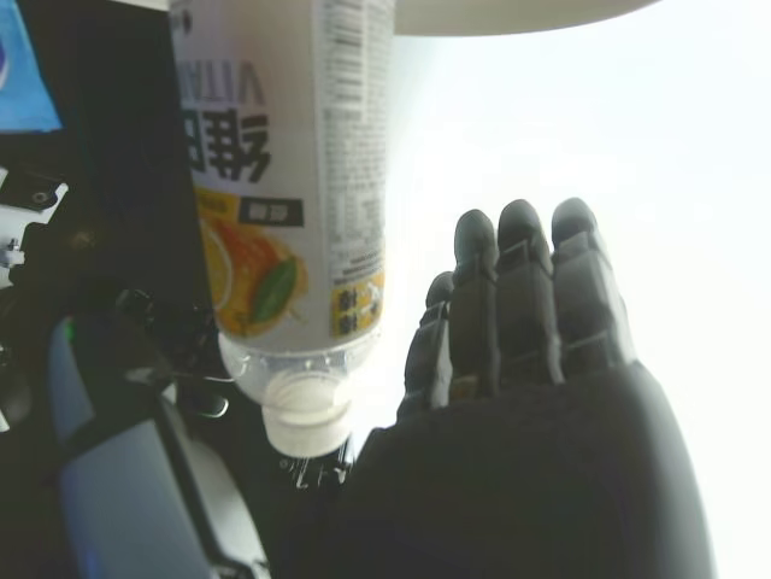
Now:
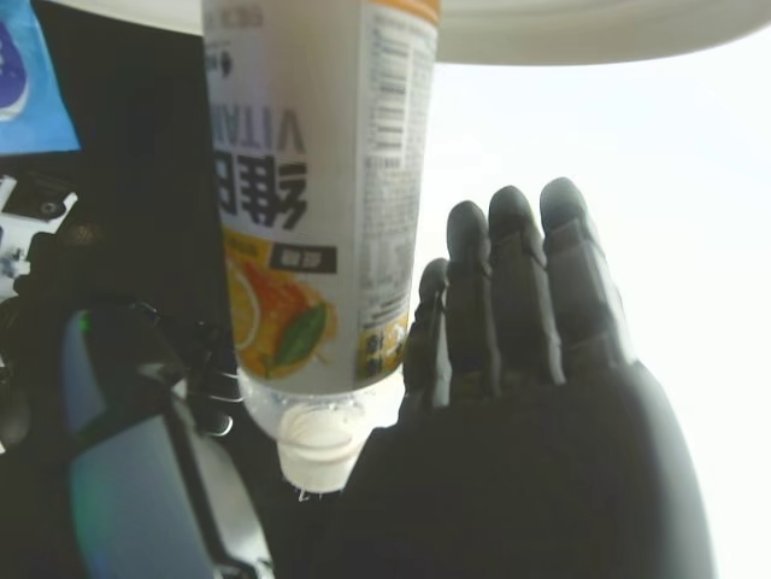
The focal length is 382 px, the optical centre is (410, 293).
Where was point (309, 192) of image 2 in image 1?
[271, 144]
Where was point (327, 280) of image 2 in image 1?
[295, 233]
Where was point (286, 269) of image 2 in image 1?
[254, 223]
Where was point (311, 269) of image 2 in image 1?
[279, 222]
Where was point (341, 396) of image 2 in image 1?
[317, 353]
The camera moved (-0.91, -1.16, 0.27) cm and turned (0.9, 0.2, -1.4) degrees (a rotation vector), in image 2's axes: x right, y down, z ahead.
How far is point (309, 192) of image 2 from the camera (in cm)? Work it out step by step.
Match in image 1: (271, 144)
Lens distortion: small
With the camera's turn undone = (271, 144) rotated by (-0.9, -0.2, 1.4) degrees = (274, 147)
Parallax in y = 147 - 192 = -45 px
Pixels from centre = 147 - 293 = -146 px
Depth = (focal length * move down - pixels from centre * move ahead) / parallax = (382 * (-1.16) - (-146) * 0.27) / (-45) = (-443.12 - (-39.42)) / (-45) = -403.7 / (-45) = 9.0 cm
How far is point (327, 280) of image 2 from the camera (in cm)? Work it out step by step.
Match in image 1: (295, 233)
Lens distortion: small
With the camera's turn undone = (295, 233) rotated by (-0.9, -0.2, 1.4) degrees = (295, 236)
Parallax in y = 236 - 280 = -44 px
Pixels from centre = 236 - 293 = -57 px
Depth = (focal length * move down - pixels from centre * move ahead) / parallax = (382 * (-1.16) - (-57) * 0.27) / (-44) = (-443.12 - (-15.39)) / (-44) = -427.73 / (-44) = 9.7 cm
